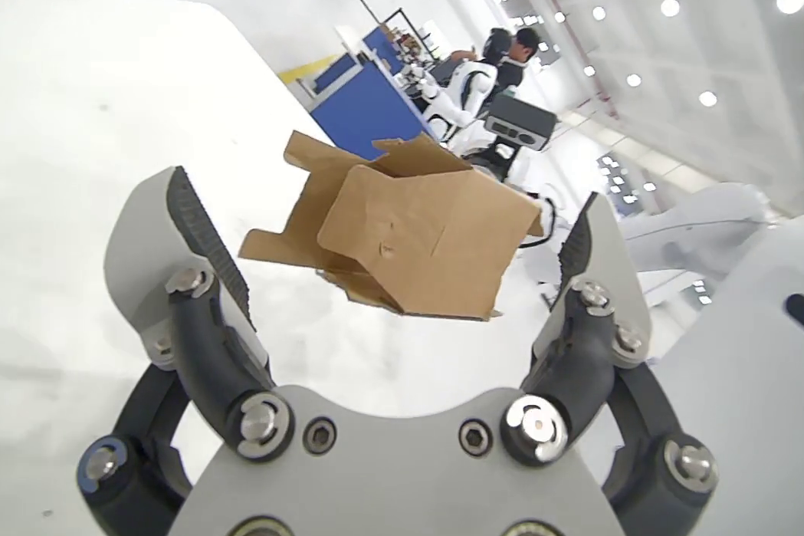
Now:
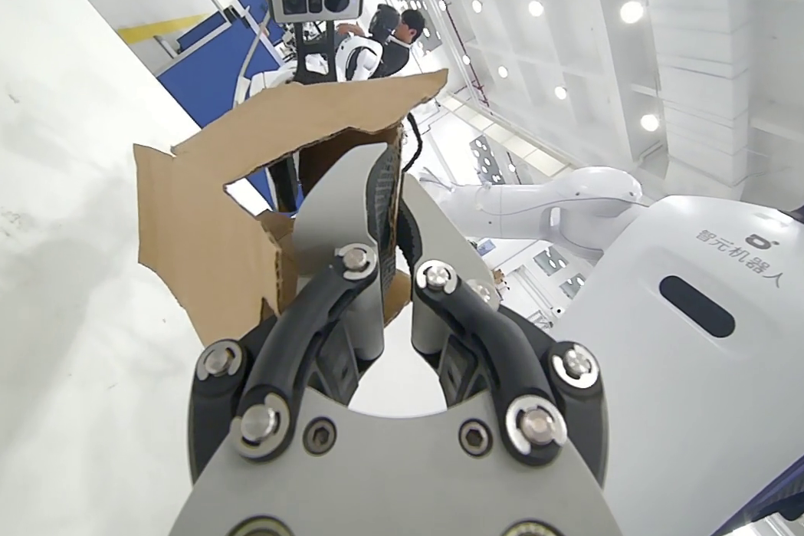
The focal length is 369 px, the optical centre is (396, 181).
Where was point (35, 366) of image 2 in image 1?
[253, 321]
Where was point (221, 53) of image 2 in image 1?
[354, 90]
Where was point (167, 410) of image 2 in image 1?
[329, 369]
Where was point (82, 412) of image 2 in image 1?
[279, 358]
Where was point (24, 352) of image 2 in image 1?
[247, 311]
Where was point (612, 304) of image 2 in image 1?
[733, 323]
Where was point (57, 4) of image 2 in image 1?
[246, 70]
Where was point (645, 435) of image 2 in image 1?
[759, 451]
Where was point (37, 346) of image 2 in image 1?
[254, 309]
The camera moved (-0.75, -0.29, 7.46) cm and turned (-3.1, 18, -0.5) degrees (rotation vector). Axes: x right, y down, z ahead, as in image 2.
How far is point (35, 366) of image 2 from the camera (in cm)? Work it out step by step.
Match in image 1: (253, 321)
Lens distortion: too large to triangulate
Depth ≈ 20.9 cm
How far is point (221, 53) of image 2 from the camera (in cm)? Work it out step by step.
Match in image 1: (354, 90)
Lens distortion: small
With the camera's turn undone = (354, 90) rotated by (3.1, -18, 0.5) degrees = (227, 58)
Disparity in x = 227 − 221 = 6 px, too small to triangulate
Depth ≈ 104.7 cm
